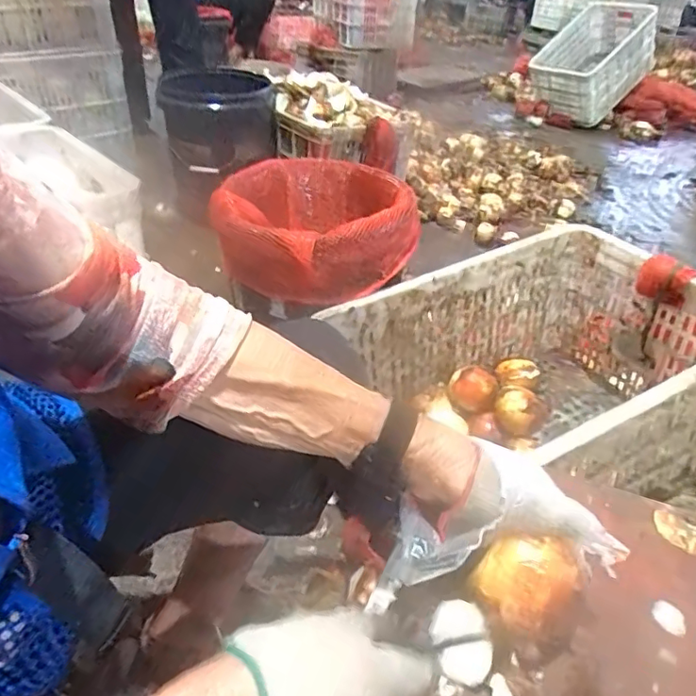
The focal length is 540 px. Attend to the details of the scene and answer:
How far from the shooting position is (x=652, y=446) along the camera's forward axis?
2.256 feet

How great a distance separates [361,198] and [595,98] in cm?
214.1

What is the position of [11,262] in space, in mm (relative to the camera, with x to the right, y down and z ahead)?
(-158, -40, 251)

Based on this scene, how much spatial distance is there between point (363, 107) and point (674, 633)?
1.515 metres

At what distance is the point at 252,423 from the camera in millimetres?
347

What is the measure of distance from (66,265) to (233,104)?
1.283 m

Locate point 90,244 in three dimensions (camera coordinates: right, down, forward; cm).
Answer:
(-13.6, -5.4, 28.3)

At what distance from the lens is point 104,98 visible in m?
1.391

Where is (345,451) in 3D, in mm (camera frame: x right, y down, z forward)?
(-2, 70, 363)

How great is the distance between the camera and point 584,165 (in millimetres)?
2051

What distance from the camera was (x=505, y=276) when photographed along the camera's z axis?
2.892 feet

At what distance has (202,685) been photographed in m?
0.270

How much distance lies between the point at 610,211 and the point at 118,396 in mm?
1880

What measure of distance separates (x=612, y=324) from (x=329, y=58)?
215.9 cm

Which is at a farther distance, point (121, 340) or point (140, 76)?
point (140, 76)

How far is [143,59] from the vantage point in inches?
83.74

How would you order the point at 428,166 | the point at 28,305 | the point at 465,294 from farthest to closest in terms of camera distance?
the point at 428,166 → the point at 465,294 → the point at 28,305

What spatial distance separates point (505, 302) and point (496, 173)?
3.705 ft

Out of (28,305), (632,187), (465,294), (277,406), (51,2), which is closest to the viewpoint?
(28,305)

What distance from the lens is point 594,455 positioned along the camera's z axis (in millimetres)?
616

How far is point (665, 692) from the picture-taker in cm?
36.5

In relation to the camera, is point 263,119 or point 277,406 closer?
point 277,406

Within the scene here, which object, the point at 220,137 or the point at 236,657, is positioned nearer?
the point at 236,657
